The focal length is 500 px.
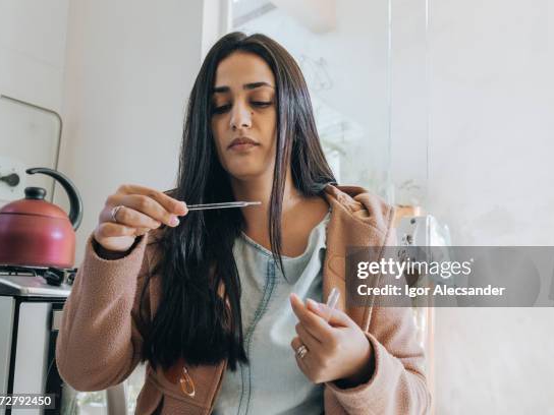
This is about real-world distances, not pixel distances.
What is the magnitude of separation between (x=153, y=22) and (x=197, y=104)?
31.6 inches

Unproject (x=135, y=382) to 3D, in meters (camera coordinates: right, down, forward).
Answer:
(-0.35, 0.43, 1.25)

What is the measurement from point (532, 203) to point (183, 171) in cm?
101

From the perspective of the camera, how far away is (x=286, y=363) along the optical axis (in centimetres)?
68

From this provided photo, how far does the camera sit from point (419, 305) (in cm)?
133

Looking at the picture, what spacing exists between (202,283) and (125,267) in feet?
0.43

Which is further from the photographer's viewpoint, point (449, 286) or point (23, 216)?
point (449, 286)

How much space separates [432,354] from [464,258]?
30 centimetres

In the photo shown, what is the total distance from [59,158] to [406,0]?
121cm

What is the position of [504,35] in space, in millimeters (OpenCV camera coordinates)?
(662, -502, 1453)

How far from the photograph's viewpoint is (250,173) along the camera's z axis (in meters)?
0.75

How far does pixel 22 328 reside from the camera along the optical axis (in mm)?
922

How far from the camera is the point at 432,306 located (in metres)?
1.42

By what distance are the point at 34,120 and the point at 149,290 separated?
1.09 m

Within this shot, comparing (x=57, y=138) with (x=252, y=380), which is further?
(x=57, y=138)

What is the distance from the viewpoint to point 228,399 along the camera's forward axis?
0.69 m

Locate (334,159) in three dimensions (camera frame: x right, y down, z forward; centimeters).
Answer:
(17, -14, 146)

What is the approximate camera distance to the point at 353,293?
2.37ft

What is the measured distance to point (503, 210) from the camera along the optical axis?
140 centimetres

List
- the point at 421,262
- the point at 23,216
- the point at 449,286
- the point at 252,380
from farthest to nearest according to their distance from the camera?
the point at 449,286, the point at 421,262, the point at 23,216, the point at 252,380

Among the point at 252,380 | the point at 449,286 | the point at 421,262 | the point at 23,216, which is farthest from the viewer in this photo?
the point at 449,286

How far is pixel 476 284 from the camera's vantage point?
1470 millimetres

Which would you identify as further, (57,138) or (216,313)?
(57,138)
